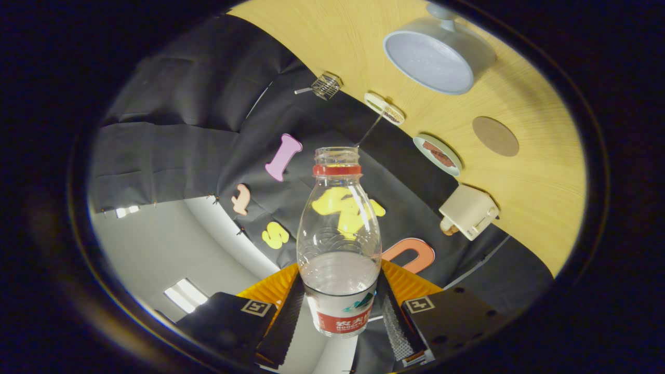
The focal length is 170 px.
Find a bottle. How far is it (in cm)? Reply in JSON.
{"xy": [338, 243], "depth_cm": 9.9}
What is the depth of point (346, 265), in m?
0.098
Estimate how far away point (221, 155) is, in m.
1.025
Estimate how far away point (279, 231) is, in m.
1.167
